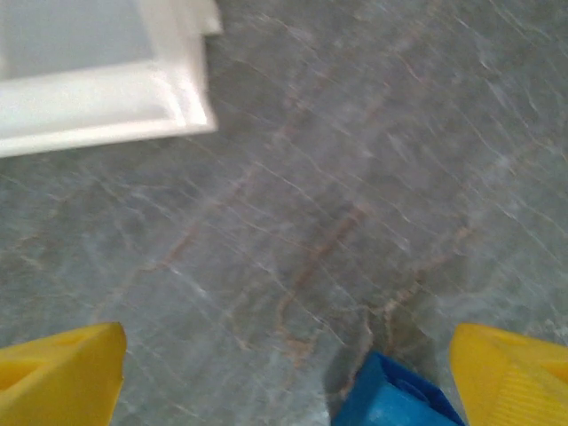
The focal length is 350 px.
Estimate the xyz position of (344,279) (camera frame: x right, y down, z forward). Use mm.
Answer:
(25, 30, 149)

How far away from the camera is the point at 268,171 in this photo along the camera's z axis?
0.512ft

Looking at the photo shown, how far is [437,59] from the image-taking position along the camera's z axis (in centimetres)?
15.0

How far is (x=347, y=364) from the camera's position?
0.15 m

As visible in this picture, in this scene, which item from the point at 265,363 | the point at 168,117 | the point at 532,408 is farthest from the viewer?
the point at 265,363

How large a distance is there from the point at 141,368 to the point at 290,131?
0.13 m

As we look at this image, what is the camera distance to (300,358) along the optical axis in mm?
150

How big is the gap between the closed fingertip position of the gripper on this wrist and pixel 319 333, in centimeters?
6.0

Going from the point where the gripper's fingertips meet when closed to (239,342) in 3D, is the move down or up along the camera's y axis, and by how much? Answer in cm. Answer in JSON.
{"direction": "down", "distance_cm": 2.3}

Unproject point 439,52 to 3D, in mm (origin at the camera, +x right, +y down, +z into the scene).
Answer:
(66, -69, 150)

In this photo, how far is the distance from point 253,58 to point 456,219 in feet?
0.38

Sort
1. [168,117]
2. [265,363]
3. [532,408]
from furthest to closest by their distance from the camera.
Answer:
1. [265,363]
2. [168,117]
3. [532,408]

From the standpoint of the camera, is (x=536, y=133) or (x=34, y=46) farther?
(x=34, y=46)

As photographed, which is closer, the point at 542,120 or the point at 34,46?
the point at 542,120

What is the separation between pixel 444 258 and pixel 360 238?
35mm

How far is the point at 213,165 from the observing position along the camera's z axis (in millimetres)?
159

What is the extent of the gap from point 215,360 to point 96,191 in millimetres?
97

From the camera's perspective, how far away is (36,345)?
0.08m

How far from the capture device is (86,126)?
132 millimetres

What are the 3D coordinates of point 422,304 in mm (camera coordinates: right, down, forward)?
(57, 40, 145)

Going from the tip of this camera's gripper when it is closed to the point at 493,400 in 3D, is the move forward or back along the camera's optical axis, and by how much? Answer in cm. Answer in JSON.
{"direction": "back", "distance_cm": 1.7}

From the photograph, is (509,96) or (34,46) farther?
(34,46)

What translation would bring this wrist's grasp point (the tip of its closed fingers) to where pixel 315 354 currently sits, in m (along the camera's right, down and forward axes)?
(0.012, 0.027, 0.056)

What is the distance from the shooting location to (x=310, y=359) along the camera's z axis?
0.15m

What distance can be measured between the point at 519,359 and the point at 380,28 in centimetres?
13.9

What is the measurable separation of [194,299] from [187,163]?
0.204ft

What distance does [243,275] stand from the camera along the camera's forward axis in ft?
0.51
